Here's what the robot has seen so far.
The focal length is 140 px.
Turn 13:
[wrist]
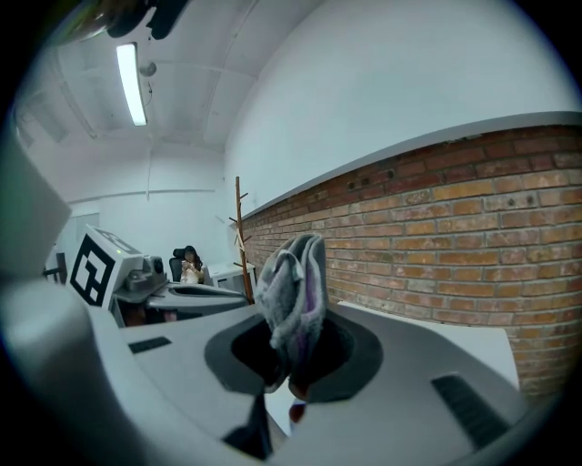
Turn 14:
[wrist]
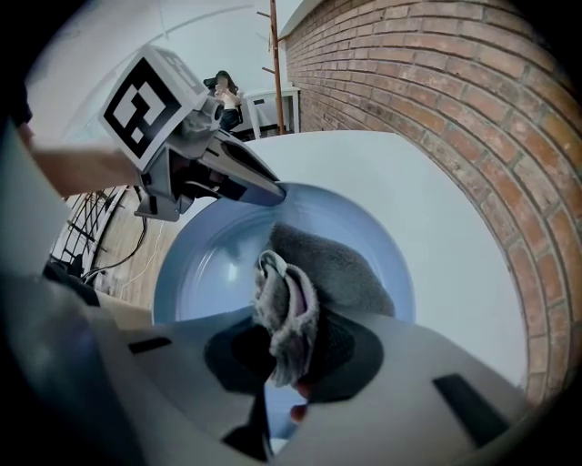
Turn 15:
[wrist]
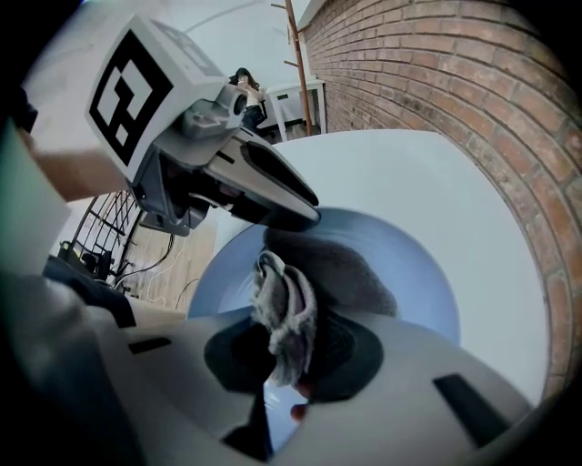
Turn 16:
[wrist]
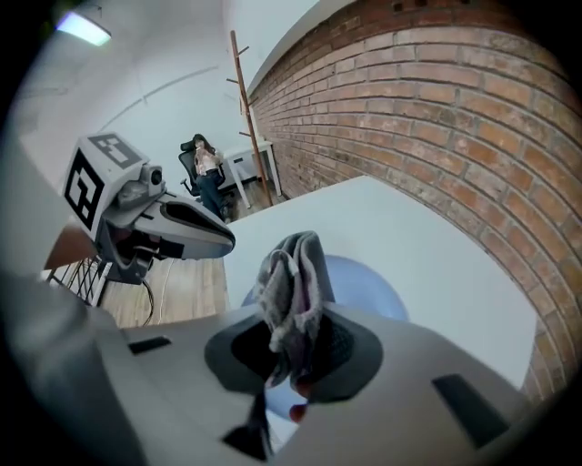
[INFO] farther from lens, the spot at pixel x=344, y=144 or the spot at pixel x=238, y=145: the spot at pixel x=238, y=145
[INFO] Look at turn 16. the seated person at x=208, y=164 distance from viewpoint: 5ft
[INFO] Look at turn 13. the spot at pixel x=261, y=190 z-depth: 4ft
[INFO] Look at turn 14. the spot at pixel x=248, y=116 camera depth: 6ft
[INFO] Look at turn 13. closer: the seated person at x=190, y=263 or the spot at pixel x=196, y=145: the seated person at x=190, y=263
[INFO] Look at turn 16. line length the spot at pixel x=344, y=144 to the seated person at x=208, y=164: 6ft
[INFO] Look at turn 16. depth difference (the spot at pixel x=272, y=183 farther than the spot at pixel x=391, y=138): 6ft
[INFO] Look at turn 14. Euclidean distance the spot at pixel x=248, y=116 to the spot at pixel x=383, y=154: 8ft
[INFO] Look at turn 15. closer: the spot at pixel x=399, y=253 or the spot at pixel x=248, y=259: the spot at pixel x=399, y=253
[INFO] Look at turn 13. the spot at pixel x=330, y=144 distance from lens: 2ft
